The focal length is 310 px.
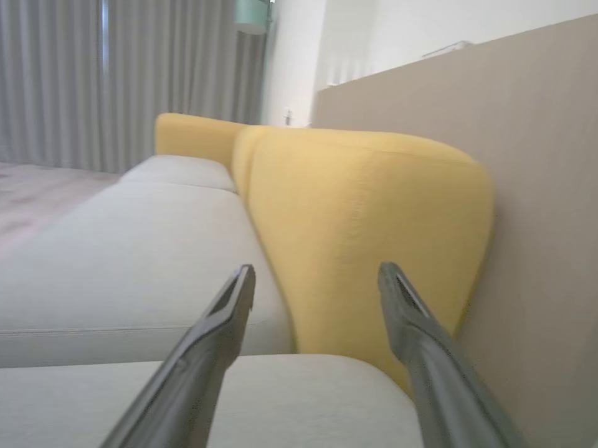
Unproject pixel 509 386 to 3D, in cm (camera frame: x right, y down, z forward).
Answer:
(35.8, 27.5, 47.7)

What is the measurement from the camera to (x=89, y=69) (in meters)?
3.015

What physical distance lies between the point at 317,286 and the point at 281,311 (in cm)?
10.9

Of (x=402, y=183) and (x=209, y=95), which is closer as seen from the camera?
(x=402, y=183)

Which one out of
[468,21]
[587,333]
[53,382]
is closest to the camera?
[53,382]

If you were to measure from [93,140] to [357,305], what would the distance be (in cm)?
356.6

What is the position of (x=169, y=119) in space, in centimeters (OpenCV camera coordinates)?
(-102.8, -82.4, 254.1)

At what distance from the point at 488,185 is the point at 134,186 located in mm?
1187

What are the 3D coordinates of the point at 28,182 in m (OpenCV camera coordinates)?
(-2.093, -0.320, 2.428)

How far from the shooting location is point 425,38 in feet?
4.058

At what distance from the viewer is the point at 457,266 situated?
0.527 meters

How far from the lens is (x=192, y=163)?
2095 mm

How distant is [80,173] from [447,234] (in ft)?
11.241

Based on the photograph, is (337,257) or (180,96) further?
(180,96)

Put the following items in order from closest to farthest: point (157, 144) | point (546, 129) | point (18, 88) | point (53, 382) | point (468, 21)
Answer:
1. point (53, 382)
2. point (546, 129)
3. point (468, 21)
4. point (157, 144)
5. point (18, 88)

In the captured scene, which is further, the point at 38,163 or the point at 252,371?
the point at 38,163

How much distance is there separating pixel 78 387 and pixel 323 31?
177.4 centimetres

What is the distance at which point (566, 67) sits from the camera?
0.444m

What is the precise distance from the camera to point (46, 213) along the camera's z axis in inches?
72.90

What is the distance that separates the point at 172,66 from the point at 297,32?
65.30 inches

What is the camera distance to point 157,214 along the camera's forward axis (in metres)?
0.920

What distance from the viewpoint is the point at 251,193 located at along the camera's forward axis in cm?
145.3

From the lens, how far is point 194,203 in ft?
3.654
